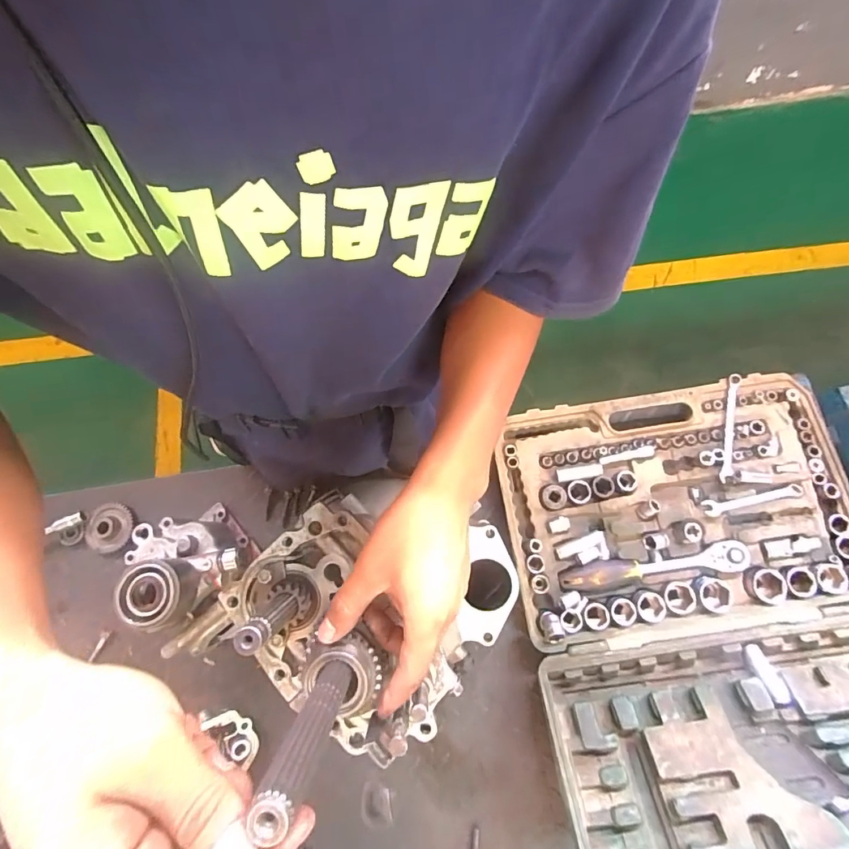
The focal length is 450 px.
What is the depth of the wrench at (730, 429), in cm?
63.7
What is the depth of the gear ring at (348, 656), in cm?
30.2
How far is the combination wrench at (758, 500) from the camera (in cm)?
60.9
